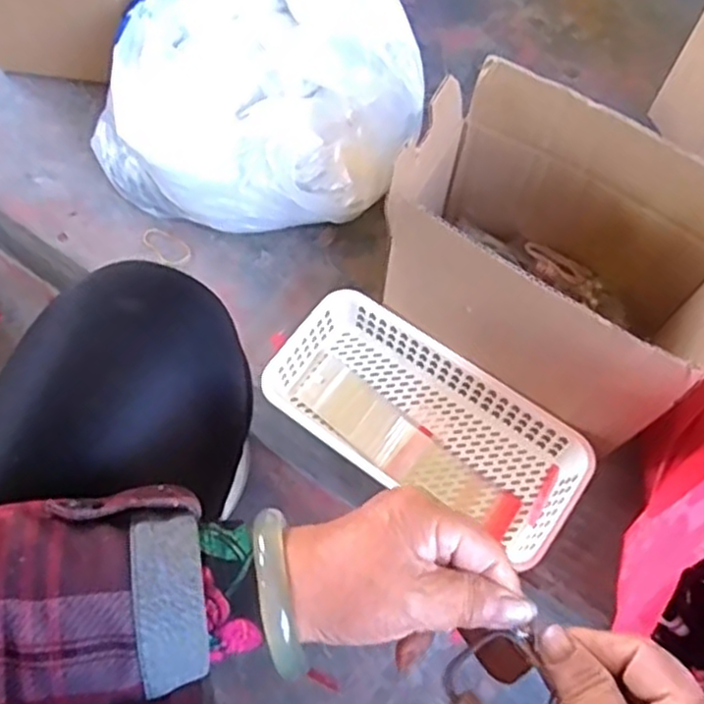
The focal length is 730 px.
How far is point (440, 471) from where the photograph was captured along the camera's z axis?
63.9cm

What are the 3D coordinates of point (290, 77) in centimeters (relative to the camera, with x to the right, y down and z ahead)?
(-5.9, -26.2, 68.4)

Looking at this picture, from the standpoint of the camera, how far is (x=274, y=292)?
715mm

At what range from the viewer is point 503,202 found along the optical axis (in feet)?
2.176

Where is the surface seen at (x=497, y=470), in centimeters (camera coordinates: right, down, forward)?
(12.5, 10.3, 64.6)

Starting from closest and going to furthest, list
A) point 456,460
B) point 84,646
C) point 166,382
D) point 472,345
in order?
1. point 84,646
2. point 166,382
3. point 472,345
4. point 456,460

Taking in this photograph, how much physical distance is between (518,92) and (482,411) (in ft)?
0.893

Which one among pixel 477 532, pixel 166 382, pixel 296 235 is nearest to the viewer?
pixel 477 532

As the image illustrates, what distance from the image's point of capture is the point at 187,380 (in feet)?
1.365

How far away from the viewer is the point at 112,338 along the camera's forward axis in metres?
0.397

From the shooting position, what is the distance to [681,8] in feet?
2.871

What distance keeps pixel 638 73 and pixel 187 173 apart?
21.17 inches

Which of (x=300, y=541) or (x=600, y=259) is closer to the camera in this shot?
(x=300, y=541)

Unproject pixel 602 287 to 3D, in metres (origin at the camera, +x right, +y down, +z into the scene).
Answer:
(0.220, -0.058, 0.657)

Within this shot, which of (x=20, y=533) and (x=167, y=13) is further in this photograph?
(x=167, y=13)

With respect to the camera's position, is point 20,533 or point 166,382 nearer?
point 20,533

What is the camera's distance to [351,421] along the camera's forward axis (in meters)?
0.649

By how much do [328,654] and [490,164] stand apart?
51.0cm

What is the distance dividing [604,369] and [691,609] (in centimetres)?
18.5

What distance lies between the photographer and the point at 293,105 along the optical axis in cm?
63.7

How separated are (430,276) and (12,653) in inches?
14.27

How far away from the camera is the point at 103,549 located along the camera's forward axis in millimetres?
321

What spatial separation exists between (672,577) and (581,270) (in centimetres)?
31.5
